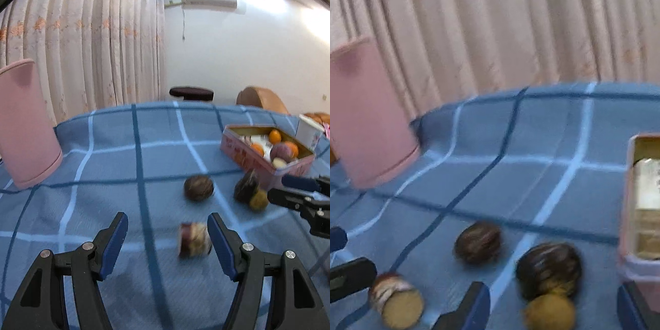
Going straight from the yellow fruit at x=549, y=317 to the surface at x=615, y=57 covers 1.59 metres.
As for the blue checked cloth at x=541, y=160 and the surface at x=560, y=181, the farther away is the blue checked cloth at x=541, y=160.
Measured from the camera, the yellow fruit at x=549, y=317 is 0.13 metres away.
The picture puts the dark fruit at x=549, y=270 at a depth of 0.14 metres.
